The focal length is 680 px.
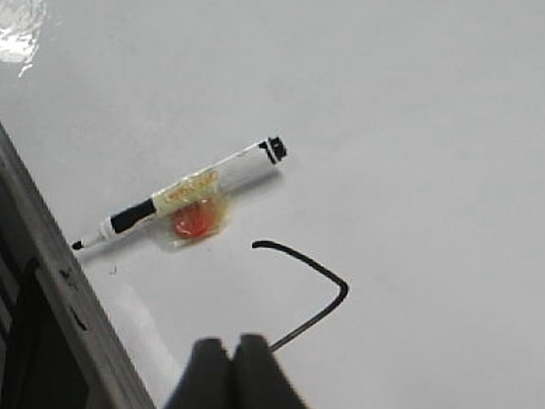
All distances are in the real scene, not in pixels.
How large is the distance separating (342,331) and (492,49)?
0.184 meters

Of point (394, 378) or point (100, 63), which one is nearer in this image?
point (394, 378)

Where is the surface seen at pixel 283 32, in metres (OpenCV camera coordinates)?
(0.007, -0.113, 0.454)

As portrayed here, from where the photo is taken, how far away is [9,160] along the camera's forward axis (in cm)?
47.2

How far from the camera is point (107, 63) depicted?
1.627 feet

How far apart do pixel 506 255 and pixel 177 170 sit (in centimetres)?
19.6

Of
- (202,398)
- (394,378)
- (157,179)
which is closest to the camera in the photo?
(202,398)

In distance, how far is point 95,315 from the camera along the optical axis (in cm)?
38.0

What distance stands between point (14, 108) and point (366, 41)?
0.861 feet

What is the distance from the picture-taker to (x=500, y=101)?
0.377m

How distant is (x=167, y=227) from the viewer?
0.399 m

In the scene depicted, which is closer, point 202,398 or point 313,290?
point 202,398

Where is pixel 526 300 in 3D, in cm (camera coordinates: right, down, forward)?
(11.4, 4.3, 31.9)

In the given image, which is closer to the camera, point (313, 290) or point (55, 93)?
point (313, 290)

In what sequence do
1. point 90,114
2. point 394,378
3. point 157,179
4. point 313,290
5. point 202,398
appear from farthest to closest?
point 90,114 > point 157,179 > point 313,290 > point 394,378 > point 202,398

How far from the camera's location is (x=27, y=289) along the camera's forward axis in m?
0.491

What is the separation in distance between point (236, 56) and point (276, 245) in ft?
0.498

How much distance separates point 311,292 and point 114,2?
1.010 feet

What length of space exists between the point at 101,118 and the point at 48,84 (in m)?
0.070

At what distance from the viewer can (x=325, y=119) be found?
1.332ft

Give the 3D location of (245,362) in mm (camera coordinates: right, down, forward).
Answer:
(-4, 23, 99)

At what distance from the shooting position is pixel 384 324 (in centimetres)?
33.2

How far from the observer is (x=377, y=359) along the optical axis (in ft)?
1.066
